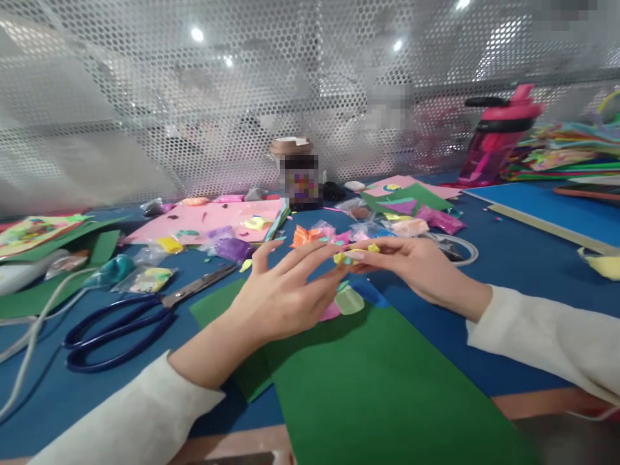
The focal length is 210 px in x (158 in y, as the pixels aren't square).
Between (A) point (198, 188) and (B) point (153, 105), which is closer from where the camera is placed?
(B) point (153, 105)

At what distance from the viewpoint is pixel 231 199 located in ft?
1.805

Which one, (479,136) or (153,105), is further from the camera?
(479,136)

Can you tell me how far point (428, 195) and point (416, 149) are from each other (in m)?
0.328

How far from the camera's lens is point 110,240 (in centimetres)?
39.6

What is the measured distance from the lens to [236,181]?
0.584m

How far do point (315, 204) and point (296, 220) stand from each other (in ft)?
0.227

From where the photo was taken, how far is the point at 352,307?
0.781 feet

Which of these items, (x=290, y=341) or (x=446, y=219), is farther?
(x=446, y=219)

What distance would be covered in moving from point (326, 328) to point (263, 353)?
69mm

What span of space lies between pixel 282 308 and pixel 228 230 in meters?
0.281

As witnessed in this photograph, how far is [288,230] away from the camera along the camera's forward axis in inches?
15.91

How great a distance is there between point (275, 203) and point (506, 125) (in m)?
0.538

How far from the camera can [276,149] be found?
1.380 ft

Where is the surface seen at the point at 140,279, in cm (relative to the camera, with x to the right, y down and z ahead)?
(-25.5, 9.4, 29.8)

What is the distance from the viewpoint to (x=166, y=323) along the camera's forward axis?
0.234 m

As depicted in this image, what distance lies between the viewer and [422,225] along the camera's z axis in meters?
0.348

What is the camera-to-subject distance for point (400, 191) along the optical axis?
0.486 meters

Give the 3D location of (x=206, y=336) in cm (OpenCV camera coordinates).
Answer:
(-8.7, 11.5, 16.8)

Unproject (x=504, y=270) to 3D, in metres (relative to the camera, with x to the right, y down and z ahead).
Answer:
(0.275, 0.070, 0.300)

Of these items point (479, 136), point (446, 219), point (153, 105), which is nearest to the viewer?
point (446, 219)

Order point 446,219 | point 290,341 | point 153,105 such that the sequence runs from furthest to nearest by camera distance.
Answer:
point 153,105, point 446,219, point 290,341

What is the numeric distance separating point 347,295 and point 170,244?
333mm
